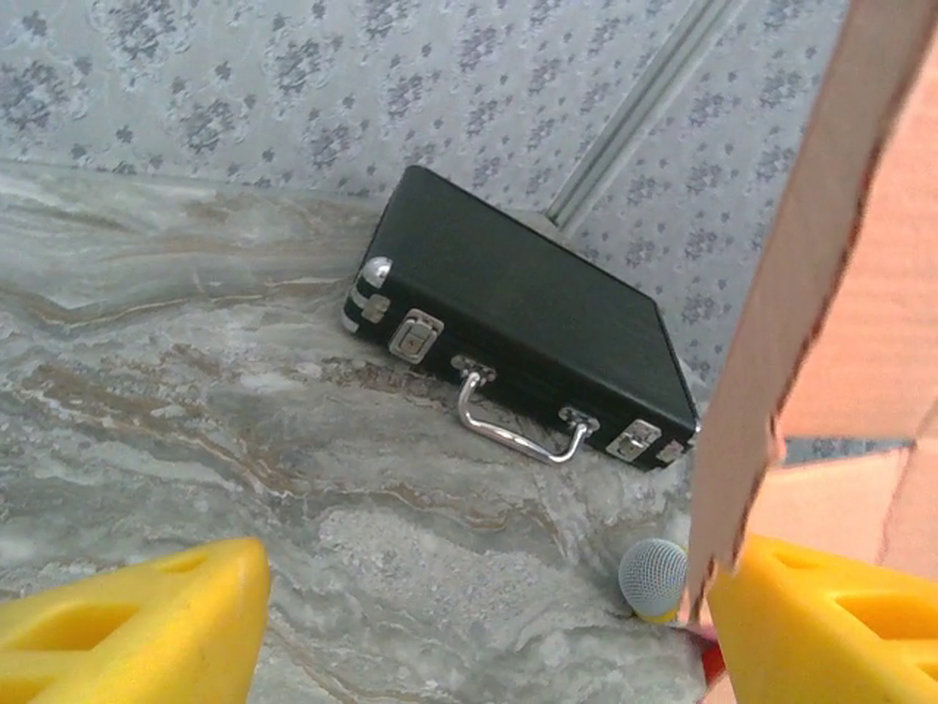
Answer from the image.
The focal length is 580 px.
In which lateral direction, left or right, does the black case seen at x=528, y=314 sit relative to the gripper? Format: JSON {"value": "right"}
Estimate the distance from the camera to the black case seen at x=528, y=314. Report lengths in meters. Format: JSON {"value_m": 0.444}
